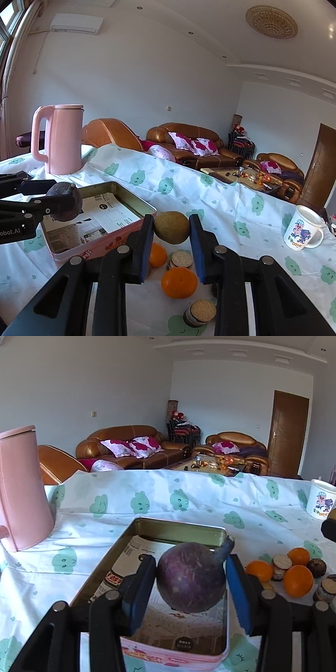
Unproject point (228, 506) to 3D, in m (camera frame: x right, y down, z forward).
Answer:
(0.147, 0.005, 0.434)

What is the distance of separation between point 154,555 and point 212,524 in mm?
149

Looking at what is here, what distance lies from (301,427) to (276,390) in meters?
1.04

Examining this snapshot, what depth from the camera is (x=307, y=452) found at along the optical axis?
3.29 metres

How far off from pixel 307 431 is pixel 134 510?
4617 millimetres

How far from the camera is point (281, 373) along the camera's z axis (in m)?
2.95

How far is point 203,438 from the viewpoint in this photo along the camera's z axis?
436.8 cm

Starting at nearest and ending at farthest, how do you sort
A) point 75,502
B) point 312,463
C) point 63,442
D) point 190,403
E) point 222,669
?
point 222,669 → point 75,502 → point 63,442 → point 312,463 → point 190,403

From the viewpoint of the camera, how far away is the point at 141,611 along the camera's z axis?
0.252 ft

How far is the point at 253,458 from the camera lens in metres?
3.14

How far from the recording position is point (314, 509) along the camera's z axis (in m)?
0.40

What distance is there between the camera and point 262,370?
3.12 metres

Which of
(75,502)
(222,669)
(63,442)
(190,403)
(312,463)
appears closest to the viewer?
(222,669)

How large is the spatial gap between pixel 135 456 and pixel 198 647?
2.61 meters

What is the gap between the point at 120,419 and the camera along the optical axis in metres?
3.08

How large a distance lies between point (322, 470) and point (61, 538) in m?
3.65

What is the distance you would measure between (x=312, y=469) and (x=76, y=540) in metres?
4.11

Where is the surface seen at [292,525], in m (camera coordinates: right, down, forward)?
(0.288, 0.049, 0.363)

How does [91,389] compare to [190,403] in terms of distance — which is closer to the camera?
[91,389]

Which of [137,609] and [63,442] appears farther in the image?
[63,442]

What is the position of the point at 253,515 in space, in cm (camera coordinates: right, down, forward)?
(19.3, 2.7, 39.2)

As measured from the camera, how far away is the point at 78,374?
1.99 meters

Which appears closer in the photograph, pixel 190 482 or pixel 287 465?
pixel 190 482
